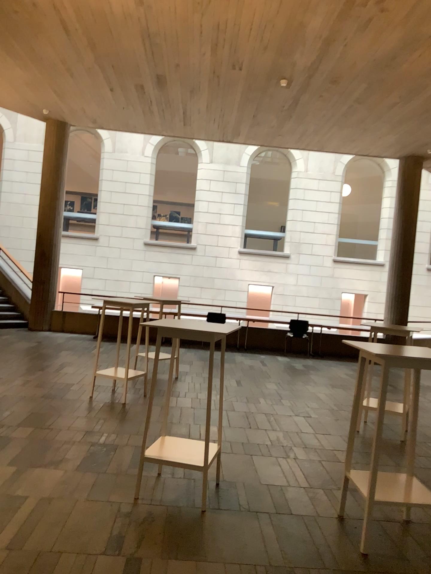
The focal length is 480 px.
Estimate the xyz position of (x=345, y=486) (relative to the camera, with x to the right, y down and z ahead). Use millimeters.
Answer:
(891, 1389, 3291)

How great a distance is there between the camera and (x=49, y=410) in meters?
4.78

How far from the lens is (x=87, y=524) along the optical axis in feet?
9.13

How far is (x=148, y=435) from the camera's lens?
4406 millimetres

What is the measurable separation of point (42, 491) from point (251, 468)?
5.21 feet

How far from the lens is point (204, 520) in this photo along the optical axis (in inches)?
116

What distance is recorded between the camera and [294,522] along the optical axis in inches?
119

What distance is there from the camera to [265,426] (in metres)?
4.93

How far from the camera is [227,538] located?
279 centimetres

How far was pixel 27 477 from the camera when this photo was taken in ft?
10.9

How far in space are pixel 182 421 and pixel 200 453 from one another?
1548 millimetres

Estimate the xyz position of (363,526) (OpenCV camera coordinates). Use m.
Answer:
(0.83, 1.37, 2.69)

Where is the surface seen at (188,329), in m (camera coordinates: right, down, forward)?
(-0.19, 0.30, 3.27)

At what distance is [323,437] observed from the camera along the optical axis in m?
4.73
